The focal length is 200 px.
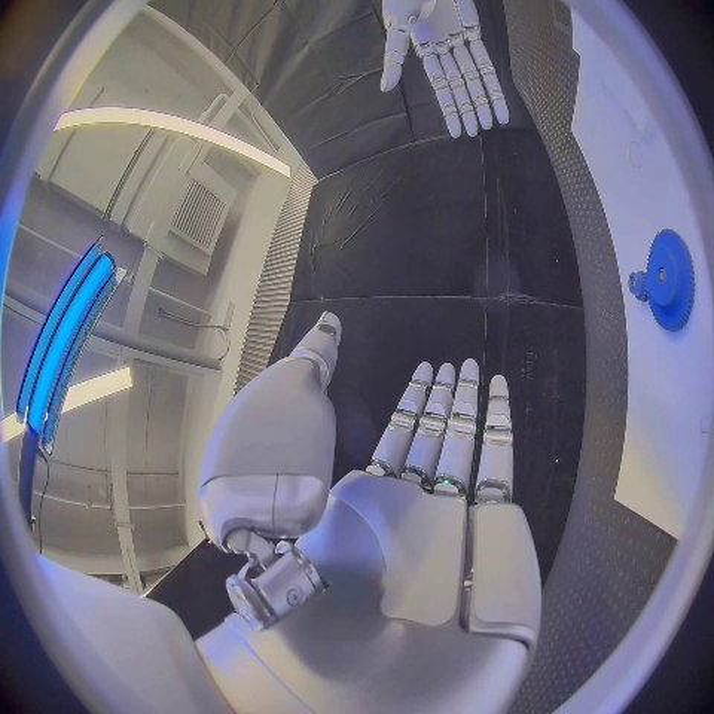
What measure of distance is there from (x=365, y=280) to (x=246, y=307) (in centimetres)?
99.2

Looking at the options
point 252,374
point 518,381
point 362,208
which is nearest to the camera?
point 518,381

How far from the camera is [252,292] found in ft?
4.339

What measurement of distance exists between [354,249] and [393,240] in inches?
7.70

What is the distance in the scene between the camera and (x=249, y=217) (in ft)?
5.413

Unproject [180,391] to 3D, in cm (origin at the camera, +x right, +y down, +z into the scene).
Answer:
(-163.0, 25.0, 138.2)

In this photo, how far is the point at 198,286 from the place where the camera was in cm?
156.5

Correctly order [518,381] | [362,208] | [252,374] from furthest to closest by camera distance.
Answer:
[252,374]
[362,208]
[518,381]

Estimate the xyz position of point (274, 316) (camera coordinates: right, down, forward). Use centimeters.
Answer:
(-51.4, -19.9, 112.9)

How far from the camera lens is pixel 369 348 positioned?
0.770m

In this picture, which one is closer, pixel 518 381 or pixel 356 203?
pixel 518 381

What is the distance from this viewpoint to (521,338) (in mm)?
549

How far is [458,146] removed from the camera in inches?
27.51

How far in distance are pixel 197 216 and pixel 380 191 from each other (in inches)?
65.58

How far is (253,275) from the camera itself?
4.445ft

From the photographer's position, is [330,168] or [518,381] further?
[330,168]

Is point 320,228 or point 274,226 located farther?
point 274,226

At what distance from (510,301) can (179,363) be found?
2000mm

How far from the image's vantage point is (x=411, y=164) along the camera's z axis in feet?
2.684

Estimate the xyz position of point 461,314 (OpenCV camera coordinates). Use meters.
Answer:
(0.347, -0.118, 0.631)

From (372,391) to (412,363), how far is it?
0.168 metres

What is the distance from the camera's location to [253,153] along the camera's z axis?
1.127m

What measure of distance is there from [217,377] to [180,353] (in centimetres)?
35.0
